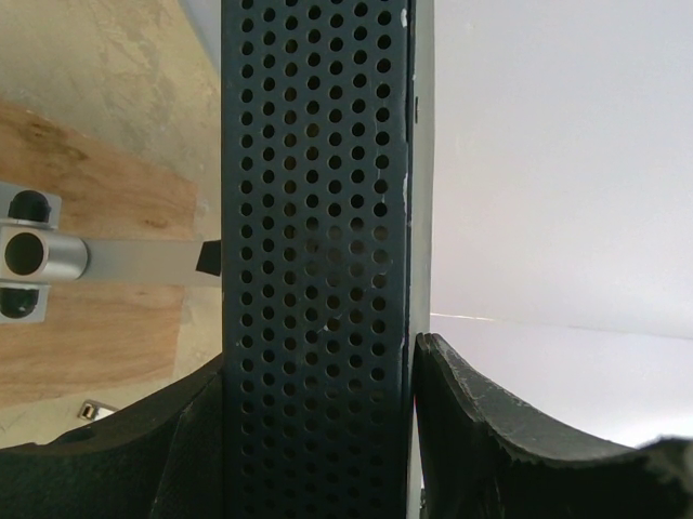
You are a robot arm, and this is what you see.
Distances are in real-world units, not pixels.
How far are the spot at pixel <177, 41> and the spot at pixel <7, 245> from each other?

approx 315 millimeters

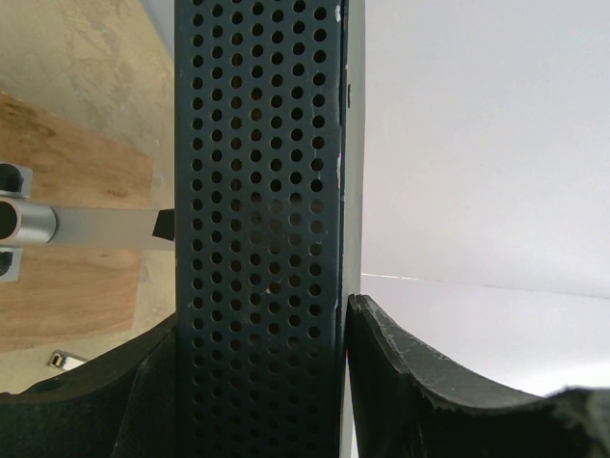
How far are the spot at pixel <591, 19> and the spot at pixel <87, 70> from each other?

approx 550 millimeters

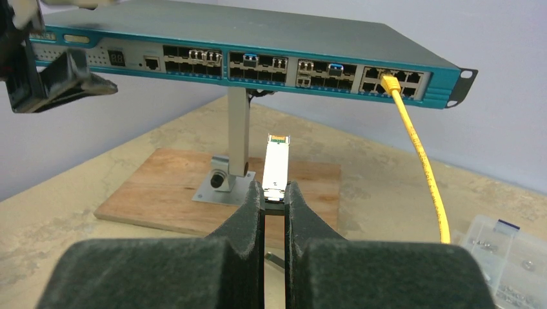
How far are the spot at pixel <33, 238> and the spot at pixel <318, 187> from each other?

approx 517 millimeters

